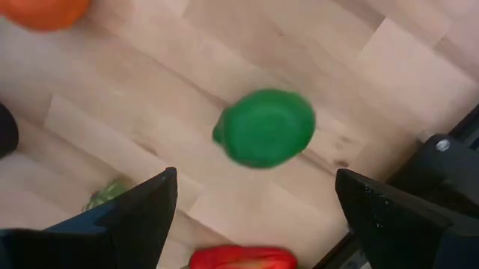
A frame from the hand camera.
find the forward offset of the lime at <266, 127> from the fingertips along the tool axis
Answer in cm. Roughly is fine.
Still 8 cm.
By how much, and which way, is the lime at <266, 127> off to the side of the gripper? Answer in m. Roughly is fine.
Close to 0.01 m to the right.
